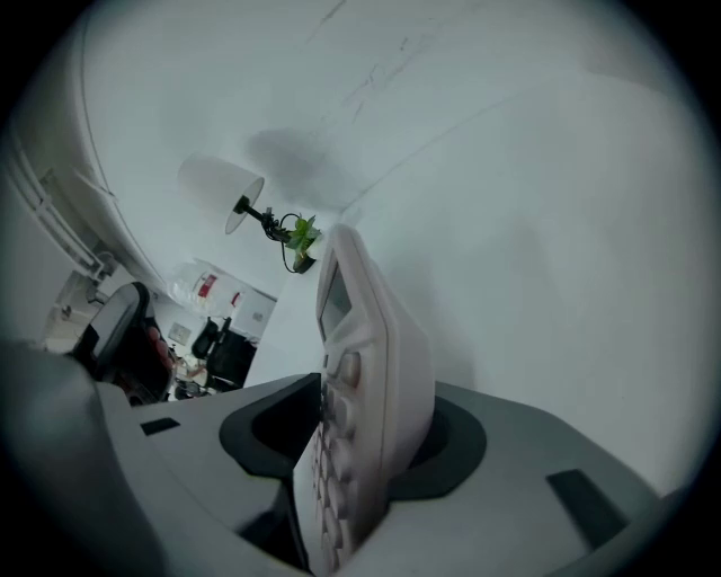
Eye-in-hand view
Q: Not the pixel distance, the real one: how far is point column 376, row 157 from point column 243, row 314? (in cm) Digits only.
A: 107.8
Q: Which of these two is further from the camera: point column 376, row 157, point column 243, row 314?
A: point column 243, row 314
Q: Quick one: depth of point column 514, row 229? (in cm) Digits only.
A: 10.3
Q: Measure the straight-line distance from point column 257, row 369 to point column 394, row 140. (in cm) Digits only.
A: 60.8
Q: What's the camera depth reading for point column 257, row 369? (in cm) Digits only.
A: 36.9
Q: What's the distance to point column 394, row 140 from the camera position? (in cm) Digits only.
A: 27.4
Q: the depth at point column 472, row 298? (in cm) Digits only.
A: 11.1
